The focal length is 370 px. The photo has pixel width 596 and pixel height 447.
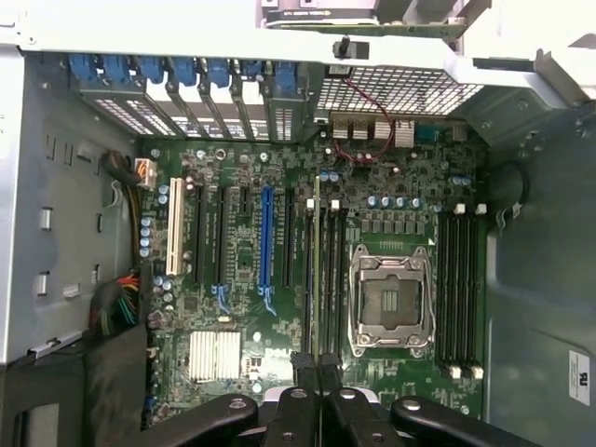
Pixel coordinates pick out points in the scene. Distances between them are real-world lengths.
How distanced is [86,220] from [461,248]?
316mm

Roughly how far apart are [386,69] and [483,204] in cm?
16.9

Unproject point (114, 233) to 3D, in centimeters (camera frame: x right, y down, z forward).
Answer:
(-15.1, 0.5, 30.1)

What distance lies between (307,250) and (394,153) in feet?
0.402

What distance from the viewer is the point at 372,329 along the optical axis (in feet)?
1.094

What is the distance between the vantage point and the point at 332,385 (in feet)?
0.405

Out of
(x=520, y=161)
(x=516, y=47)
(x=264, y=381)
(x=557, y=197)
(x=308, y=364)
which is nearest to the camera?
(x=308, y=364)

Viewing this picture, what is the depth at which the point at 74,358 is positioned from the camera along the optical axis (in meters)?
0.213

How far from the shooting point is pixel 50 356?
0.212 metres

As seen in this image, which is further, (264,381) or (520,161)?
(264,381)

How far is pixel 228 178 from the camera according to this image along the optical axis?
340 millimetres

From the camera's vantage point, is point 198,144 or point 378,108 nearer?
point 378,108

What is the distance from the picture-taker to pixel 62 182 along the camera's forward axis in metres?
0.230

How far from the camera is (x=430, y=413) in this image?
98 mm

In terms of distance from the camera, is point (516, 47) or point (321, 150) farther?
point (516, 47)

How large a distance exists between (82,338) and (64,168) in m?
0.116

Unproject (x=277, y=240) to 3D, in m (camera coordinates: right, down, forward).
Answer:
(-0.019, 0.012, 0.338)

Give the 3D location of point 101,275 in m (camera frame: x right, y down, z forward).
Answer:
(-0.152, 0.037, 0.281)

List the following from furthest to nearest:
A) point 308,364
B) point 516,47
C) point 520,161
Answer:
point 516,47 > point 520,161 > point 308,364

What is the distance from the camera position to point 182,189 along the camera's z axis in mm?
329

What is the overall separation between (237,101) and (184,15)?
188 millimetres

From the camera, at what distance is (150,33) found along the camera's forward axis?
19.0cm

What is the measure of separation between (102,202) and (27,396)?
140 millimetres
